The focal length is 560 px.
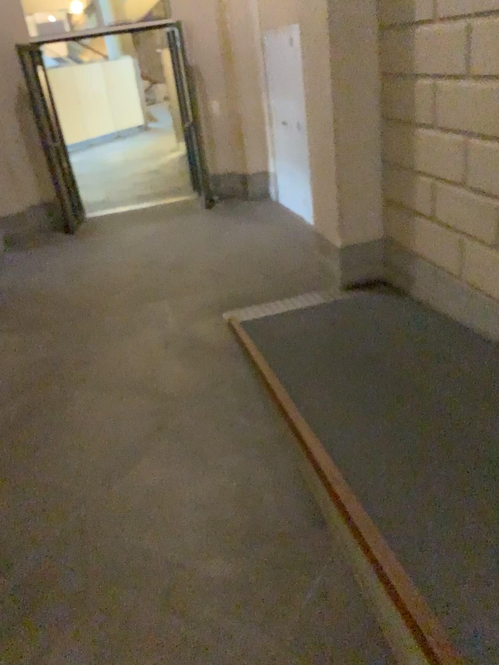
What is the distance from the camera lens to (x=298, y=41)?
13.0 feet

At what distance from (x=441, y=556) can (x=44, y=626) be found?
1.42m

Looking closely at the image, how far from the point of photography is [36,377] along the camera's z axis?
12.2ft

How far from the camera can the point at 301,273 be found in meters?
4.74

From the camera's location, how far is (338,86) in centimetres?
375

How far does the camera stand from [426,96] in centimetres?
321

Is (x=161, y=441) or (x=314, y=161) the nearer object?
(x=161, y=441)

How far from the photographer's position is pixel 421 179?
3.50 m

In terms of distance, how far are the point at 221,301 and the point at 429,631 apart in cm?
322

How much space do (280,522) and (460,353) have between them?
140 cm

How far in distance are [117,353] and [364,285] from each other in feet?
6.34

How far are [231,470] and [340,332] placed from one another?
1.30m

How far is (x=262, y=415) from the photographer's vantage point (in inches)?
118

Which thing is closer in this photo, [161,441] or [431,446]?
[431,446]

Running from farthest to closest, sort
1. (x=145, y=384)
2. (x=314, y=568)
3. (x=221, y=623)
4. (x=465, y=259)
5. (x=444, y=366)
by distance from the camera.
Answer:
(x=145, y=384), (x=465, y=259), (x=444, y=366), (x=314, y=568), (x=221, y=623)

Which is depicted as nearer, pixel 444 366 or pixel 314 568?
pixel 314 568

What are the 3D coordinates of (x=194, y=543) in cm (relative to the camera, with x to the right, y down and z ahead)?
(-22, 88, 227)

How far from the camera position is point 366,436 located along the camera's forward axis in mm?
2424

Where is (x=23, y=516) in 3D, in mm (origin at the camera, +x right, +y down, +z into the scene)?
(-1017, 867, 2537)

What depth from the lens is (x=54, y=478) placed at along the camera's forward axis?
109 inches

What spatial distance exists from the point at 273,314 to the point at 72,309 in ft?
5.83

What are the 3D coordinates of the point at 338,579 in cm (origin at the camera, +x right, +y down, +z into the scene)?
(32, 92, 203)

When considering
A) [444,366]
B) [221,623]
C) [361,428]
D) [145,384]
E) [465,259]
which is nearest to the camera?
[221,623]
